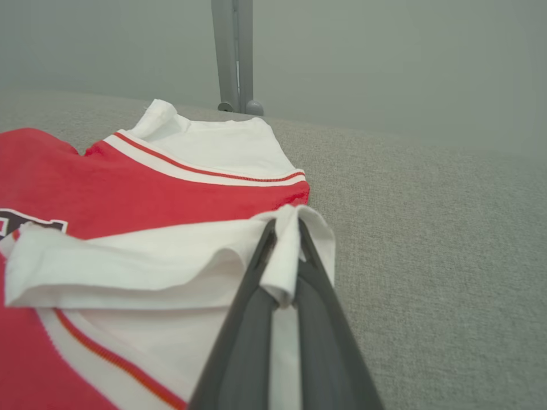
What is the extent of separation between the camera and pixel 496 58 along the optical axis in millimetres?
433

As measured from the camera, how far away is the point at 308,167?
234 mm

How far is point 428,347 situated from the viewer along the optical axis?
0.14 metres

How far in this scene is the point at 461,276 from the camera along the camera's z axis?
0.17 m

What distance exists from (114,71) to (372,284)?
2.229 feet

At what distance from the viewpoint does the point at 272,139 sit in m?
0.26

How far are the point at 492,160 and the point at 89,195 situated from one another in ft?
1.16

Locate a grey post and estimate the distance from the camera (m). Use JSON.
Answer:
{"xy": [232, 56], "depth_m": 0.533}

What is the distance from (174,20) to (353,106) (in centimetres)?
37.2

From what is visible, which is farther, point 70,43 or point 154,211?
point 70,43

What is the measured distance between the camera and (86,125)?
0.26 meters

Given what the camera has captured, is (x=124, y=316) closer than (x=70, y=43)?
Yes

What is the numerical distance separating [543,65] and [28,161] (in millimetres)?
668

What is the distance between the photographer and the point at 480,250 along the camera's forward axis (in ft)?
0.60

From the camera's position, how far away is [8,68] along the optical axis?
631 mm

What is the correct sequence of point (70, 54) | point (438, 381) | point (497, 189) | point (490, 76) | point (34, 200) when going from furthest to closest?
point (70, 54) > point (490, 76) > point (497, 189) > point (34, 200) > point (438, 381)

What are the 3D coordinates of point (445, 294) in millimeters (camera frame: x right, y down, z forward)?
(98, 51, 158)

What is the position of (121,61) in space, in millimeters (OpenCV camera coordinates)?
(-318, -302, 577)

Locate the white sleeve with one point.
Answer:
(287, 250)
